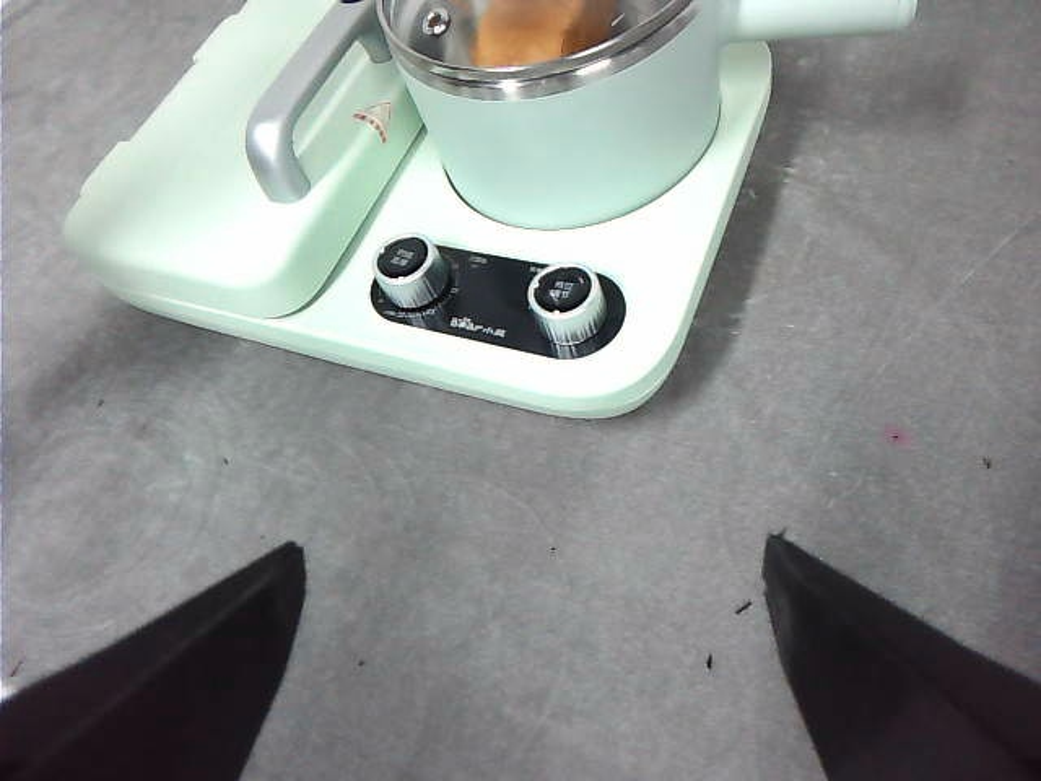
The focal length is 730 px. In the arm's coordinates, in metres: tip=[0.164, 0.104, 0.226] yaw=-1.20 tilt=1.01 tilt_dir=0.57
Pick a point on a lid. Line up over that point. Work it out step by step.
Lid: at (493, 49)
Going straight down, the gripper lands at: (686, 757)
Error right in the image ~ -0.039 m
Error up in the image ~ 0.265 m
Image right, in the arm's axes = (cos(yaw), sin(yaw)) = (cos(-1.20), sin(-1.20)) = (0.362, -0.932)
Image up, in the arm's axes = (-sin(yaw), cos(yaw)) = (0.932, 0.362)
Move = error right * image right + error up * image up = -0.039 * (0.362, -0.932) + 0.265 * (0.932, 0.362) = (0.233, 0.132) m
Goal = tip + move = (0.164, 0.104) + (0.233, 0.132) = (0.397, 0.236) m
Length of the move = sqrt(0.233**2 + 0.132**2) = 0.268 m
Already lined up (within 0.02 m)? 0.268 >= 0.02, so no
